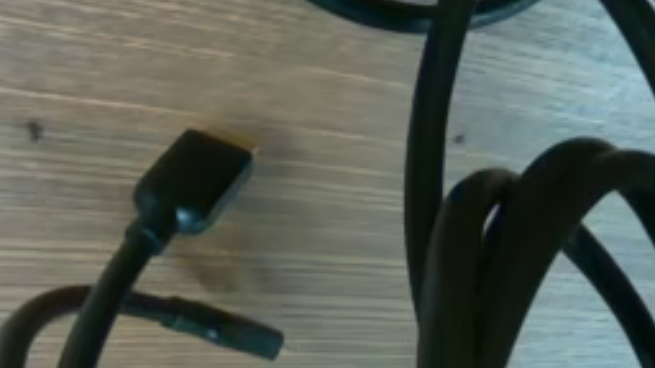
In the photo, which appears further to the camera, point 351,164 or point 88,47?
point 351,164

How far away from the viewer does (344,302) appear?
22.7 cm

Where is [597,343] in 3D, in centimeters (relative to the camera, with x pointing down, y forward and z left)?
(5.2, 26.1, -8.8)

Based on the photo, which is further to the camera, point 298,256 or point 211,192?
point 298,256

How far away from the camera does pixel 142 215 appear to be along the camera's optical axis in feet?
0.60

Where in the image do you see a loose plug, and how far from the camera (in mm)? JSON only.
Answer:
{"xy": [193, 192], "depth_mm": 186}

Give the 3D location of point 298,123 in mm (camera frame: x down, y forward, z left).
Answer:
(-14, 203, 6)

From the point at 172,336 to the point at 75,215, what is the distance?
0.04m

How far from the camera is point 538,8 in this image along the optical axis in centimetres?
20.8

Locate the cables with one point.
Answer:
(599, 246)

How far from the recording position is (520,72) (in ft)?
0.70

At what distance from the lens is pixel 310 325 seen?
0.744 feet

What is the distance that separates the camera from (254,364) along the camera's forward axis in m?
0.23

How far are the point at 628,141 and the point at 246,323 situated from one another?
0.390 feet

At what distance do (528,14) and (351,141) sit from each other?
0.06 meters

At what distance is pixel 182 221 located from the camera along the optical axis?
0.609 ft

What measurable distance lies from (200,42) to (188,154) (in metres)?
0.03

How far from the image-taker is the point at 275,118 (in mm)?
201
